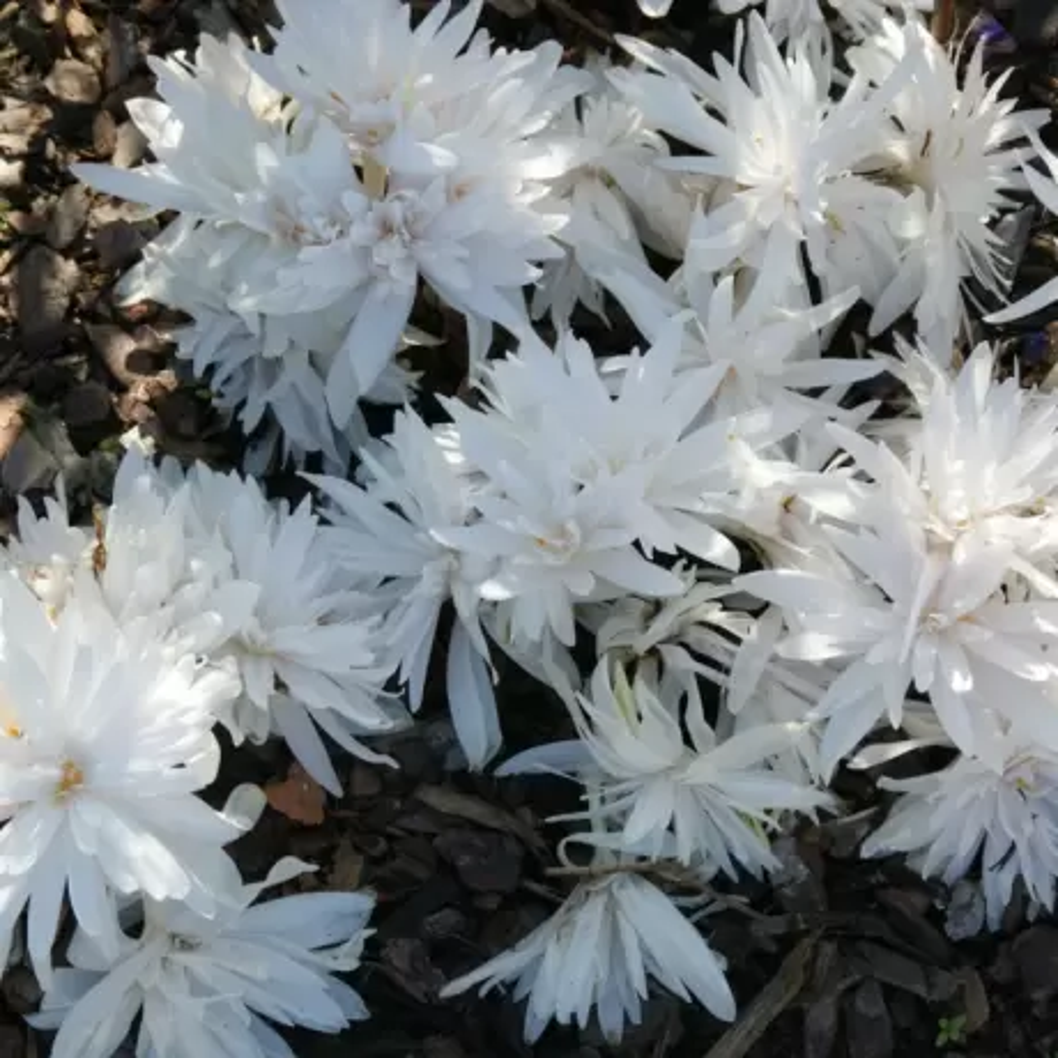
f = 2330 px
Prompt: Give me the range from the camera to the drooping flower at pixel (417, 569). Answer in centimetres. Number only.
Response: 65

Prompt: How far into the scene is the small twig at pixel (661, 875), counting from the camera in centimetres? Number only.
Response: 66

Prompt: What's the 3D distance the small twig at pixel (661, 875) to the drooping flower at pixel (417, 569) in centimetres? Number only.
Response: 11

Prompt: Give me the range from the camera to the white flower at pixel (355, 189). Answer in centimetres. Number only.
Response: 63

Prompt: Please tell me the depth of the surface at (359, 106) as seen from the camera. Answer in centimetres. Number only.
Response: 63

